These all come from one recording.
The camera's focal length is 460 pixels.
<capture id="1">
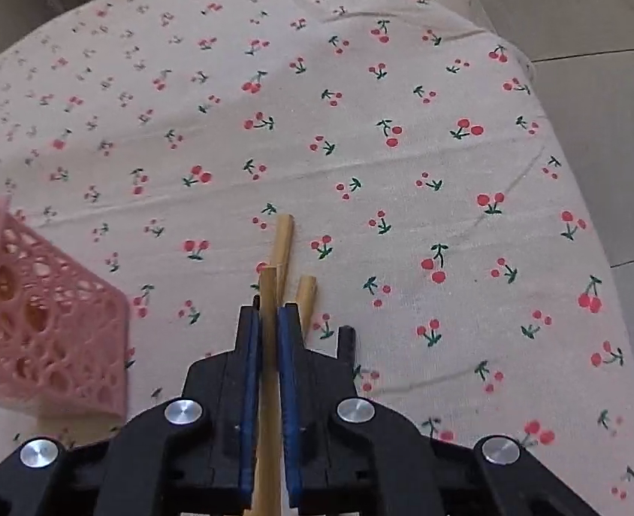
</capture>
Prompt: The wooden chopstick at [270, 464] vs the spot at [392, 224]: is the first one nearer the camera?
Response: Yes.

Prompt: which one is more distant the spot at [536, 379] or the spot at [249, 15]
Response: spot at [249, 15]

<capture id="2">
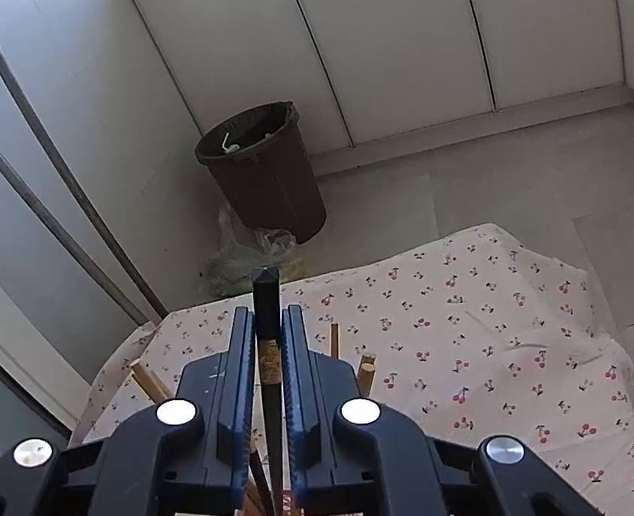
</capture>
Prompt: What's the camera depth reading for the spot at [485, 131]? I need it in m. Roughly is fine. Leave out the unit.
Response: 1.17

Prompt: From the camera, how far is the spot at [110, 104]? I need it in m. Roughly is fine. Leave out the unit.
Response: 0.89

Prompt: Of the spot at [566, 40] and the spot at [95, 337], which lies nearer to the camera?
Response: spot at [95, 337]

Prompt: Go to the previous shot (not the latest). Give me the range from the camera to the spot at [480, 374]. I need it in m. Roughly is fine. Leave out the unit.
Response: 0.18

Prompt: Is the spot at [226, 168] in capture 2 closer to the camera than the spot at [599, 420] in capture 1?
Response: No.

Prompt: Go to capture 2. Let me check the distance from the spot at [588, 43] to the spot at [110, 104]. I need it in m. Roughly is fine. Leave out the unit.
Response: 1.18

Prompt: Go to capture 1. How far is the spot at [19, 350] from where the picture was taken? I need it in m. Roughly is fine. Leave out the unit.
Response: 0.15

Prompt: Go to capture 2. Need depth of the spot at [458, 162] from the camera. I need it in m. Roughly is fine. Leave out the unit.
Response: 1.16

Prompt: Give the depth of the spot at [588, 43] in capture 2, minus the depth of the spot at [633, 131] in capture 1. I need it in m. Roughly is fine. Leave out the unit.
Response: 0.48

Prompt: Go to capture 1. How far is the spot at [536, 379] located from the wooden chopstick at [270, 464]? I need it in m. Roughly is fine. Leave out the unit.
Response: 0.12

